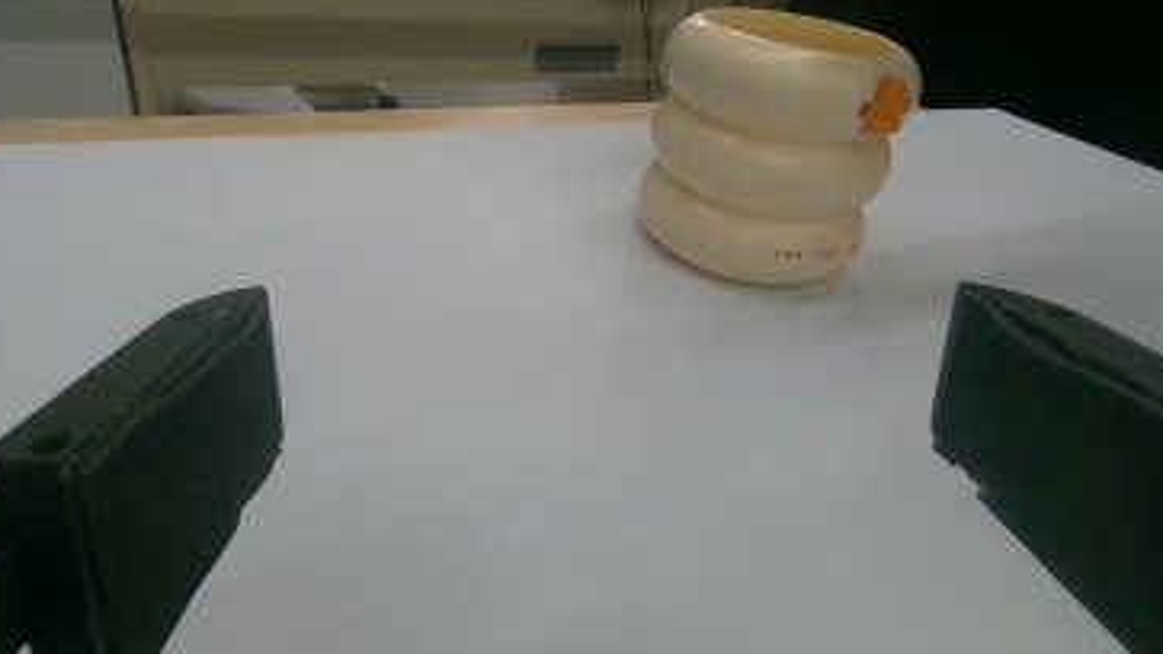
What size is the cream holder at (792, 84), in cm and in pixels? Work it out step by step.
Real span ≈ 9.7 cm
Edges: (651, 120), (885, 173)
Apparent span = √((885 - 651)² + (173 - 120)²) = 240 px
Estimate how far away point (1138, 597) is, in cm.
6.6
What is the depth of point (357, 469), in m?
0.190
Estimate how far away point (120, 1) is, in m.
1.182
